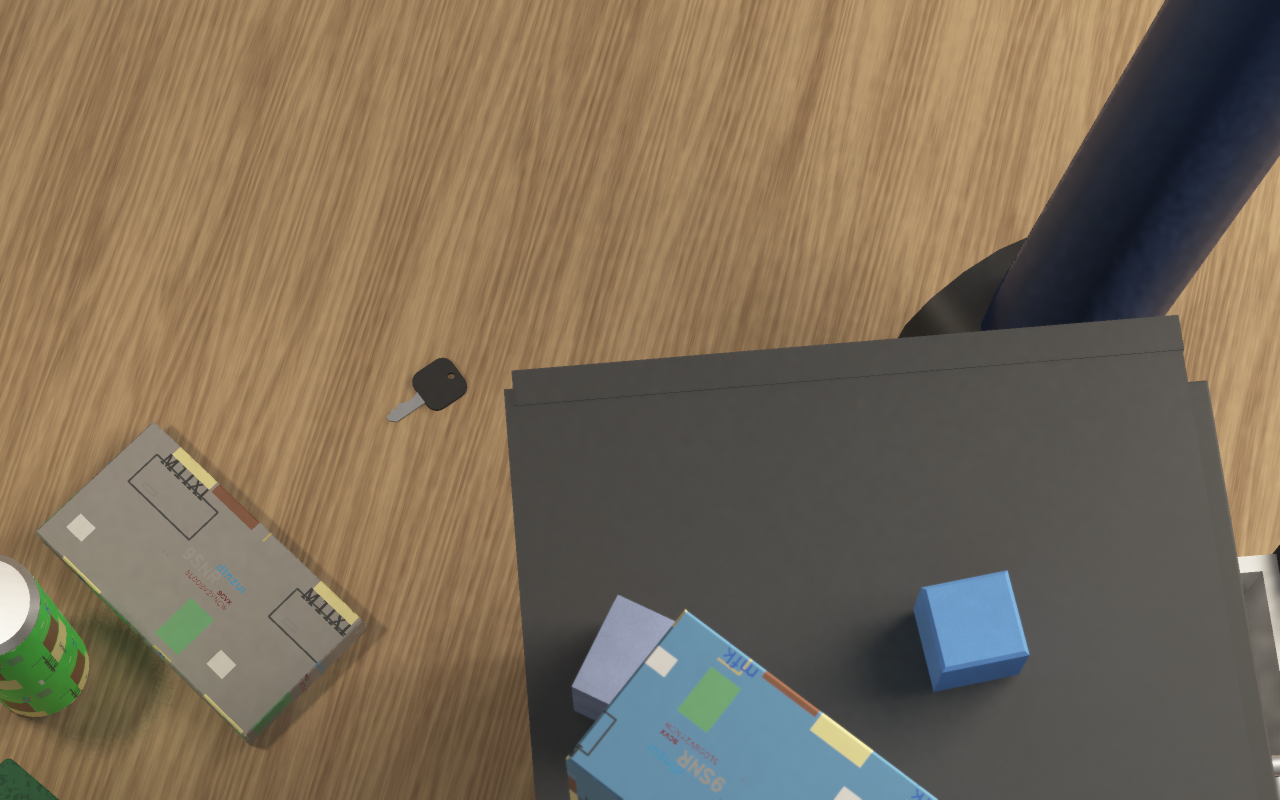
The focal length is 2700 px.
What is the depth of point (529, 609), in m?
1.01
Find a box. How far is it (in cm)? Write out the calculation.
Location: (202, 582)
Edge pixels: (95, 476), (309, 686)
Apparent span = √((309 − 95)² + (686 − 476)²) = 300 px
Real span ≈ 16.5 cm
Depth = focal length × real span / apparent span = 2700 × 16.5 / 300 = 148.5 cm
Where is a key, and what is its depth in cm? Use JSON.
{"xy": [432, 389], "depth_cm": 149.2}
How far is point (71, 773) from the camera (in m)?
1.42
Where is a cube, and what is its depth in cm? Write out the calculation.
Location: (970, 631)
Edge pixels: (960, 580), (981, 681)
Apparent span = √((981 − 960)² + (681 − 580)²) = 103 px
Real span ≈ 3.8 cm
Depth = focal length × real span / apparent span = 2700 × 3.8 / 103 = 99.6 cm
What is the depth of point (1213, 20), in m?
1.04
